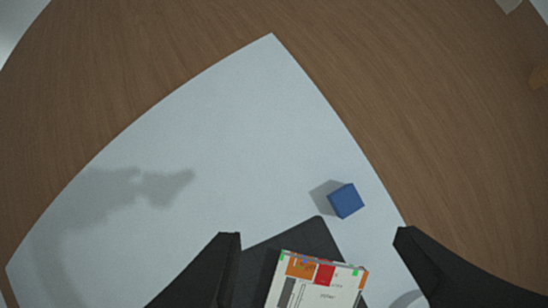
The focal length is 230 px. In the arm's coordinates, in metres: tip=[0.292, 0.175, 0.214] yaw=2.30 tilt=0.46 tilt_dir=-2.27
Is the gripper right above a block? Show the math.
Block: pixel (345, 200)
Going straight down, the gripper lands at: (300, 206)
Gap right in the picture ≈ 0.051 m
Gap up in the picture ≈ 0.008 m
Picture right, in the arm's axes = (cos(yaw), sin(yaw)) = (cos(2.30), sin(2.30)) = (-0.666, 0.746)
Picture up, in the arm's axes = (-sin(yaw), cos(yaw)) = (-0.746, -0.666)
Move = gap right × picture right + gap up × picture up = 0.051 × (-0.666, 0.746) + 0.008 × (-0.746, -0.666) = (-0.040, 0.033) m
Target = tip + move = (0.292, 0.175) + (-0.040, 0.033) = (0.252, 0.208) m
Distance to move = √((-0.040)² + 0.033²) = 0.052 m
Lined up (within 0.02 m)? 0.052 ≥ 0.02, so no
